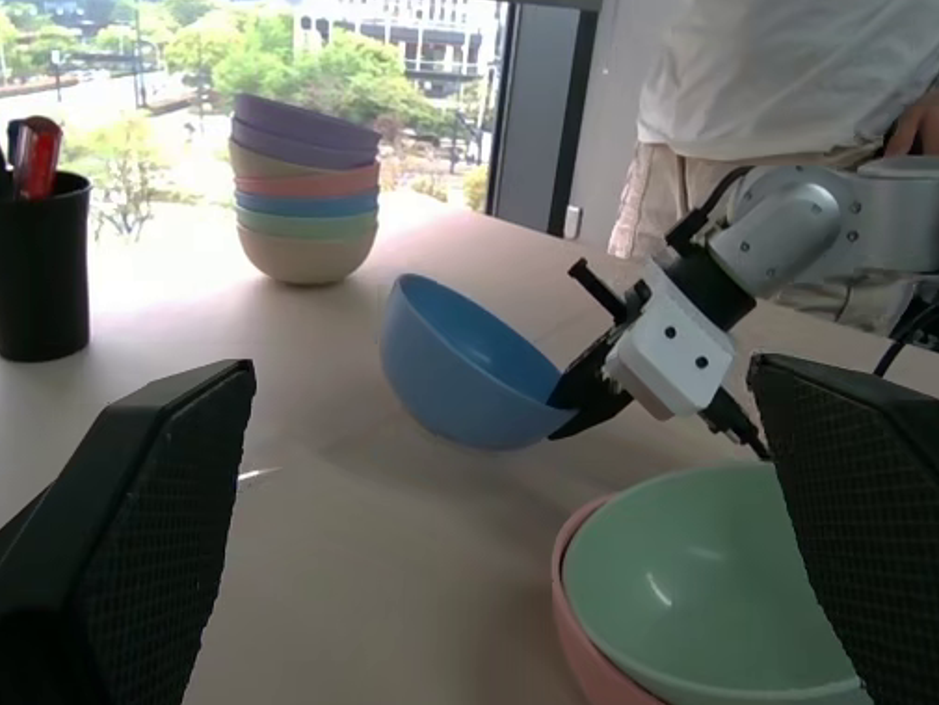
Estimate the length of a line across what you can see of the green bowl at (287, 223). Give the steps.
Physical size ≈ 12.0 cm
Edges: (238, 221), (373, 227)
Apparent size = √((373 - 238)² + (227 - 221)²) = 135 px
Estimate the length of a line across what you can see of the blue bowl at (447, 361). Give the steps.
Physical size ≈ 10.8 cm
Edges: (385, 315), (546, 436)
Apparent size = √((546 - 385)² + (436 - 315)²) = 201 px
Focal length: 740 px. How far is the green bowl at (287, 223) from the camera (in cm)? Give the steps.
Distance = focal length · physical size / apparent size = 740 · 12.0 / 135 = 65.8 cm
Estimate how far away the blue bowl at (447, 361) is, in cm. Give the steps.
Distance = focal length · physical size / apparent size = 740 · 10.8 / 201 = 39.8 cm
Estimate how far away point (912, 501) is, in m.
0.069
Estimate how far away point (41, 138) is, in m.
0.471
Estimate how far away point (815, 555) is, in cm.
8.7
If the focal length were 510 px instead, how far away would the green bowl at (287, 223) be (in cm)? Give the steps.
Distance = focal length · physical size / apparent size = 510 · 12.0 / 135 = 45.3 cm
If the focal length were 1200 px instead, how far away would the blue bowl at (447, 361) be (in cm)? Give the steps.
Distance = focal length · physical size / apparent size = 1200 · 10.8 / 201 = 64.5 cm
